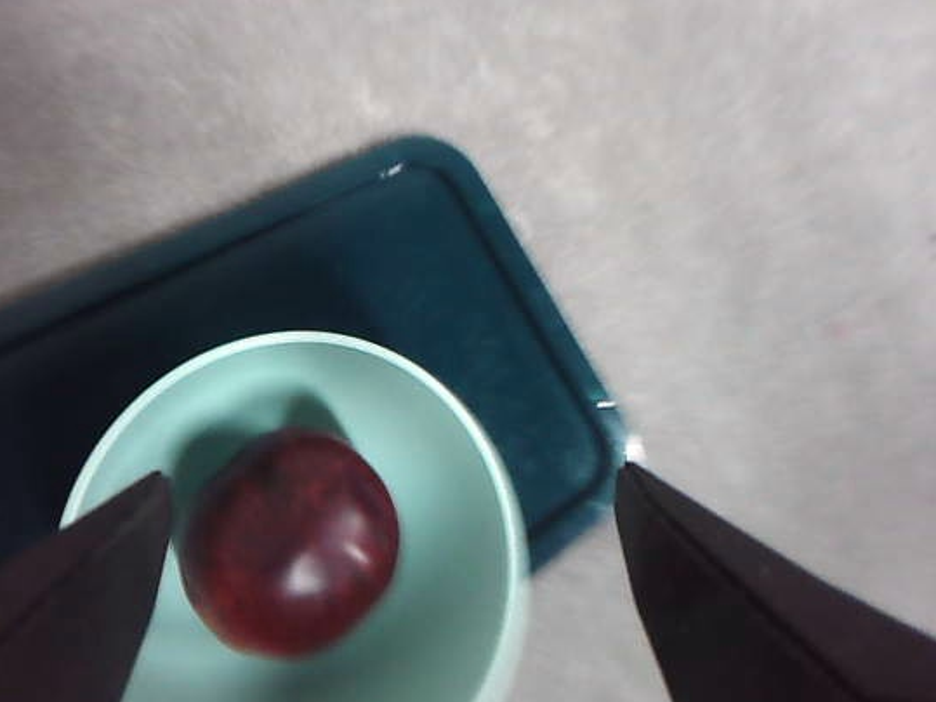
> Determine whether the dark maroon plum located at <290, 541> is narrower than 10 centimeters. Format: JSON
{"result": true}
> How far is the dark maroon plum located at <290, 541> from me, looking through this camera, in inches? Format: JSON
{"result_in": 8.4}
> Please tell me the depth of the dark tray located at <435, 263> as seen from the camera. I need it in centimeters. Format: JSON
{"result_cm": 30.3}
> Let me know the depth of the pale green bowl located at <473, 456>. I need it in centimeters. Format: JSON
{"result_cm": 23.0}
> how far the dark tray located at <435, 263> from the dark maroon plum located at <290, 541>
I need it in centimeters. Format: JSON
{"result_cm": 12.8}
